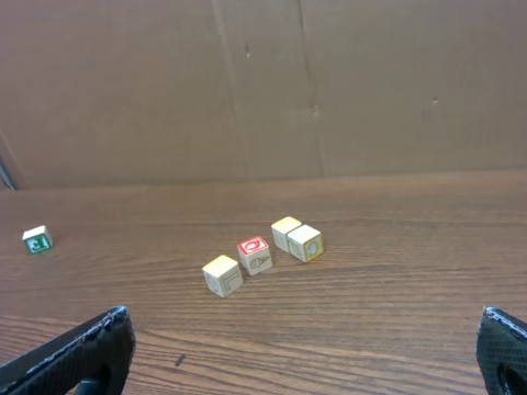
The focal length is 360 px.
object width the red-faced cube @ (254,251) - 3.4 cm
sensor-to-red-faced cube @ (254,251) distance - 41.4 cm
